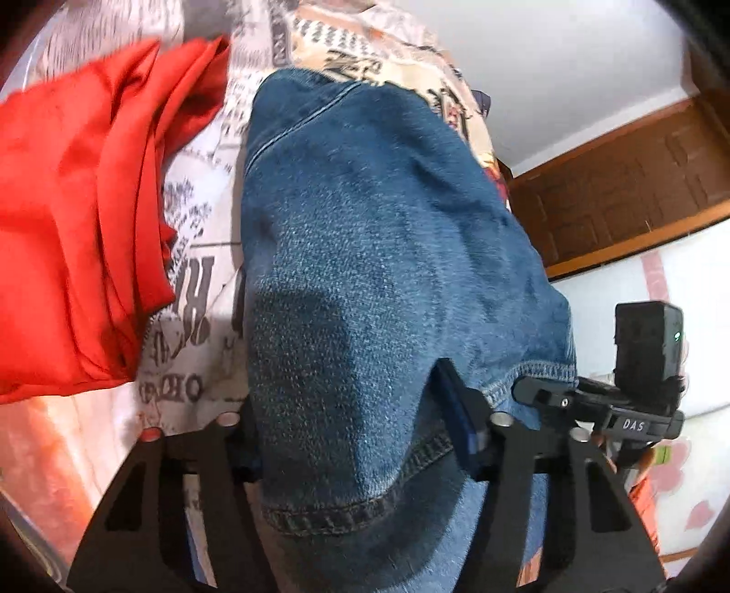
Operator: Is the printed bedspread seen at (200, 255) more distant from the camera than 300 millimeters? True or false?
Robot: False
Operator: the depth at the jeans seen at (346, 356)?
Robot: Roughly 82 millimeters
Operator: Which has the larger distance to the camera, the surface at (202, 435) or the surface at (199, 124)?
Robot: The surface at (199, 124)
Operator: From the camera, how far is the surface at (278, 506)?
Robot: Roughly 64 millimeters
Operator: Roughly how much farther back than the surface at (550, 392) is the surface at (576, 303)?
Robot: Roughly 793 millimeters
